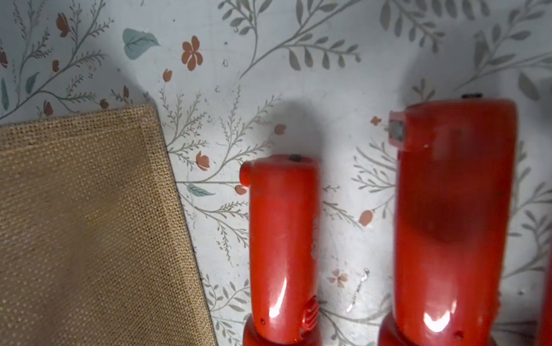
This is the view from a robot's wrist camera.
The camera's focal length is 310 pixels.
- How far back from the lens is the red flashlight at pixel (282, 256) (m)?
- Approximately 0.144 m.
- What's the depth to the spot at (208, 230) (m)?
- Approximately 0.206 m.
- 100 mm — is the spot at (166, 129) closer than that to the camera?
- No.
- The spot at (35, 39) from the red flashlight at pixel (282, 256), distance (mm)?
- Approximately 264 mm.
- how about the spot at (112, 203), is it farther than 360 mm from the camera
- No.
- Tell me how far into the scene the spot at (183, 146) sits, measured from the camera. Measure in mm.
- Approximately 199 mm.
